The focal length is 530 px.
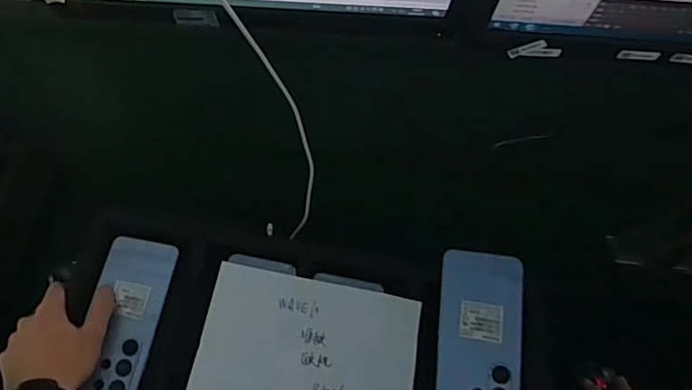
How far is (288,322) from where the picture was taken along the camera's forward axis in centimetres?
52.9

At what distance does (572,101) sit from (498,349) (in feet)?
1.420

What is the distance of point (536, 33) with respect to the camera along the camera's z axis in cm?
44.9

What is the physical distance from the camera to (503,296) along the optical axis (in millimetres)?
534

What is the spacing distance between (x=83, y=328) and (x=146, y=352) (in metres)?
0.066

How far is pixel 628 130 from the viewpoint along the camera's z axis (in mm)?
762

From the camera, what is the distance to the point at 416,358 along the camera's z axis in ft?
1.698

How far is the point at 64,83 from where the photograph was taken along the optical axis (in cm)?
84.3

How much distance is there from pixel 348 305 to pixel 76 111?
24.04 inches

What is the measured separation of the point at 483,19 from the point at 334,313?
11.92 inches

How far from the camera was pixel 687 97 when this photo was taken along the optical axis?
2.163ft

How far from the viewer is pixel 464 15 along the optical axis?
450 millimetres

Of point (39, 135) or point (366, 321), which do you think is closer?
point (366, 321)

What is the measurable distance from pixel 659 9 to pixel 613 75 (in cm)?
34.4

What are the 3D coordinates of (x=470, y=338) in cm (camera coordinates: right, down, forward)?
(11.5, 13.5, 52.2)

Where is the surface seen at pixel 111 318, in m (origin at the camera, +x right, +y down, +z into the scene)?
(-0.242, 0.127, 0.526)

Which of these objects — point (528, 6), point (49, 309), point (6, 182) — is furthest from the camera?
point (6, 182)

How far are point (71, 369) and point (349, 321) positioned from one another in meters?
0.264

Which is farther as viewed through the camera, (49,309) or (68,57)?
(68,57)

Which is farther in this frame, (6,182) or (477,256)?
(6,182)

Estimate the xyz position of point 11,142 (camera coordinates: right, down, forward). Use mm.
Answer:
(-527, -83, 777)

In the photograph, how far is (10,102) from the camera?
0.789 meters

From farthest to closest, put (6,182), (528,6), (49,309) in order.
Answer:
(6,182), (49,309), (528,6)
